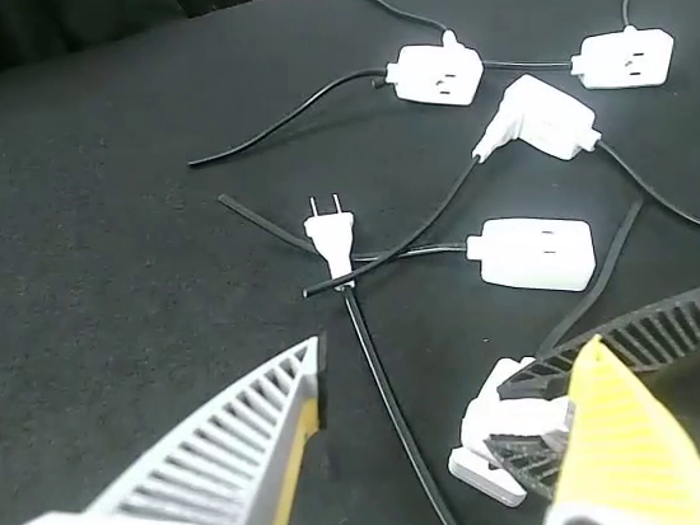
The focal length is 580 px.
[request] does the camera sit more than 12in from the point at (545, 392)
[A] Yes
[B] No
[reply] B
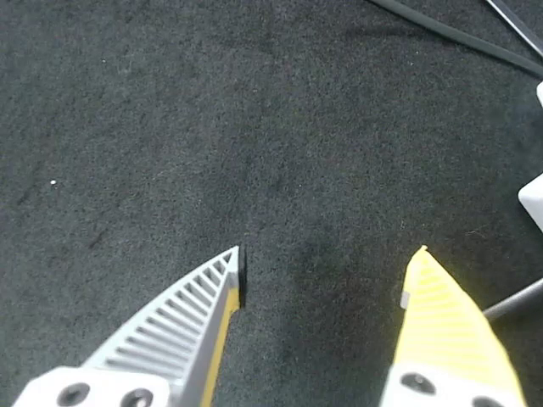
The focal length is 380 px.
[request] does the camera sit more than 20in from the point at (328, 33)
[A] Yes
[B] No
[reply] B
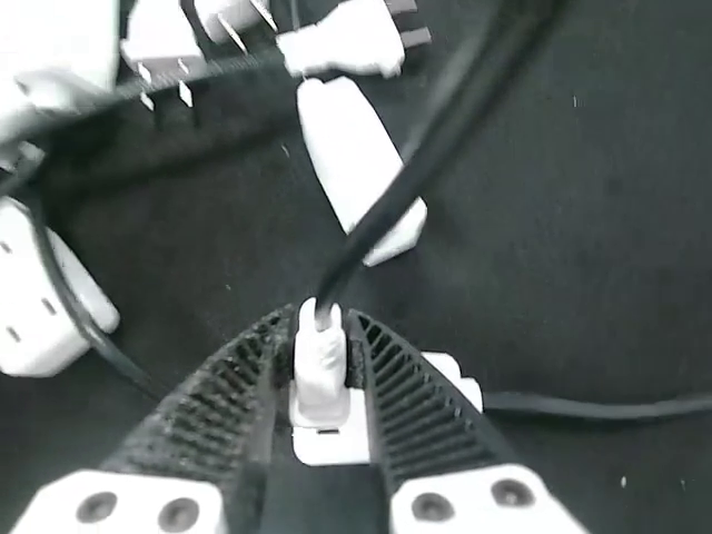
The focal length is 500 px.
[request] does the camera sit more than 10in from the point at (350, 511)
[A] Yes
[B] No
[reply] B
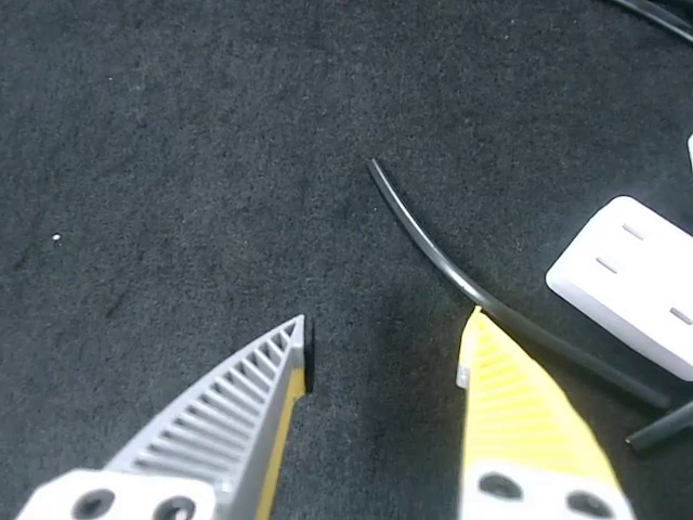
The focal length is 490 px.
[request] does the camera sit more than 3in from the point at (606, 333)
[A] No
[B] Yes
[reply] B
